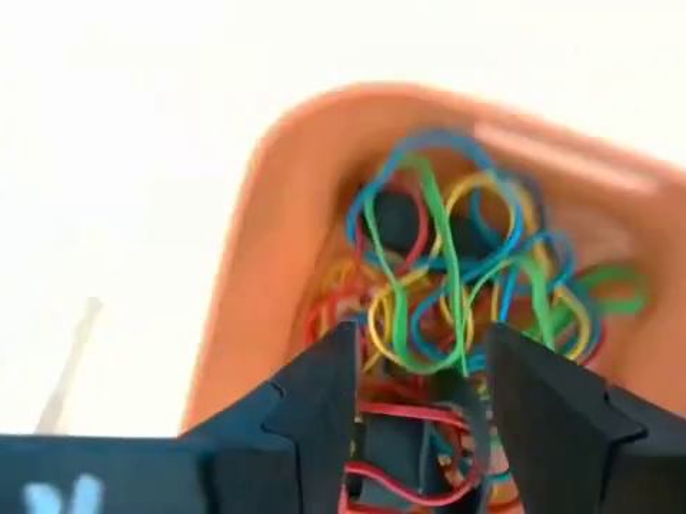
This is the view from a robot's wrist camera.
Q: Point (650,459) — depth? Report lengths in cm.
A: Approx. 4.9 centimeters
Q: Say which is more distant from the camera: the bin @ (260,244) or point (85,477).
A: The bin @ (260,244)
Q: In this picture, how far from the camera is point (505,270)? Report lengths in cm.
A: Approx. 15.4 centimeters
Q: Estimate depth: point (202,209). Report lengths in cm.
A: Approx. 20.2 centimeters
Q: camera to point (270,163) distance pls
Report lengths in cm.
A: Approx. 11.1 centimeters
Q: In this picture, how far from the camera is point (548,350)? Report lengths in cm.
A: Approx. 8.6 centimeters
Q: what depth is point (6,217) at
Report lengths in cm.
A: Approx. 22.4 centimeters
